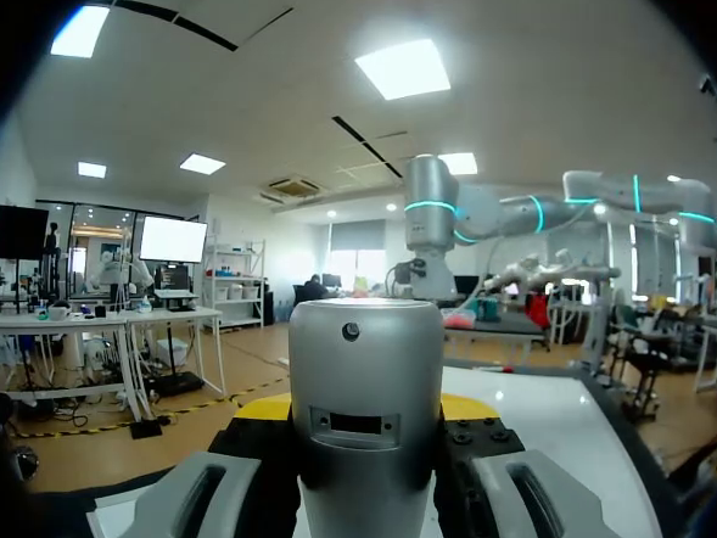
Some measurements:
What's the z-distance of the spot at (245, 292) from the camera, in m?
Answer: 4.7 metres.
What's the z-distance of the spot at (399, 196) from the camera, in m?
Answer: 4.3 metres.
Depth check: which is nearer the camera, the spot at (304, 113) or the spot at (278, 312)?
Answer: The spot at (304, 113).
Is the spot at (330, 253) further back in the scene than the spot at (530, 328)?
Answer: Yes.
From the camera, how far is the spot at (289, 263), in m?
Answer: 5.7 metres.
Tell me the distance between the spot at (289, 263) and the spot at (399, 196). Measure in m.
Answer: 2.9 metres.
